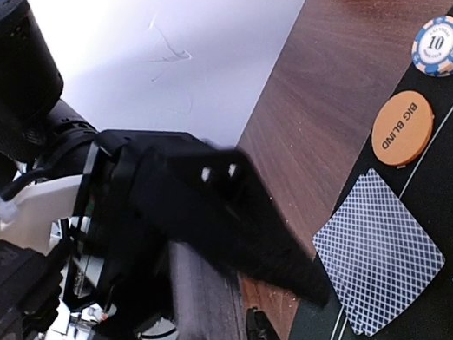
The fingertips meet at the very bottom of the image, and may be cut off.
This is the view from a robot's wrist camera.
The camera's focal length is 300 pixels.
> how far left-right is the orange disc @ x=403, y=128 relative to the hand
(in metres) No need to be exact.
right 0.11 m
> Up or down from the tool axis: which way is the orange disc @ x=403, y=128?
up
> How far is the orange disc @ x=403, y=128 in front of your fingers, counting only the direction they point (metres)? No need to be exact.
0.09 m
